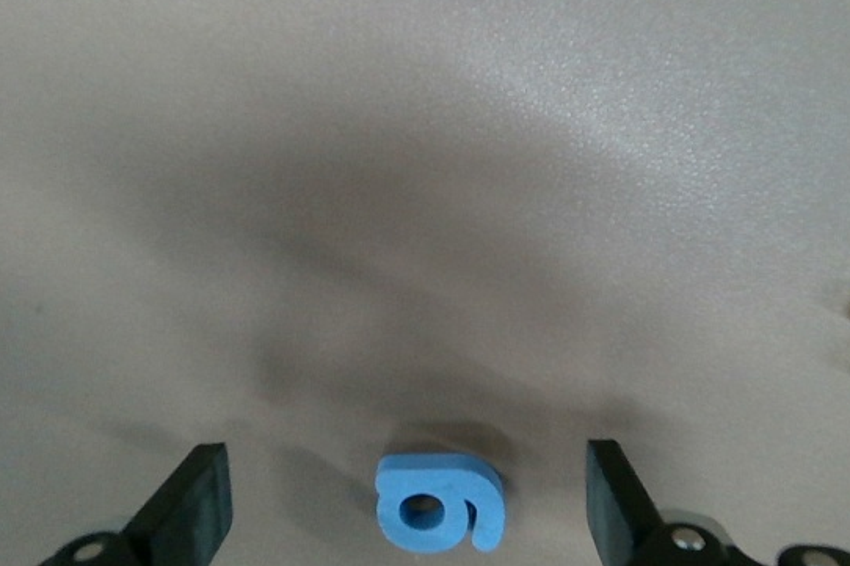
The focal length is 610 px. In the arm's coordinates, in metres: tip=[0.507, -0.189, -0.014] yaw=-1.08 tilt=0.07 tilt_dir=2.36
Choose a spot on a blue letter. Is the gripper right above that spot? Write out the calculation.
Blue letter: pixel (438, 505)
Where the gripper would land: (409, 452)
Offset right in the picture ≈ 0.008 m
Offset up in the picture ≈ -0.013 m
Picture right, in the arm's axes = (cos(yaw), sin(yaw)) = (cos(-1.08), sin(-1.08)) = (0.471, -0.882)
Picture up, in the arm's axes = (-sin(yaw), cos(yaw)) = (0.882, 0.471)
Move = offset right * picture right + offset up * picture up = 0.008 * (0.471, -0.882) + (-0.013) * (0.882, 0.471) = (-0.008, -0.013) m
Goal = tip + move = (0.507, -0.189) + (-0.008, -0.013) = (0.499, -0.202) m
Distance to move = sqrt((-0.008)^2 + (-0.013)^2) = 0.015 m
Lined up (within 0.02 m)? 0.015 < 0.02, so yes
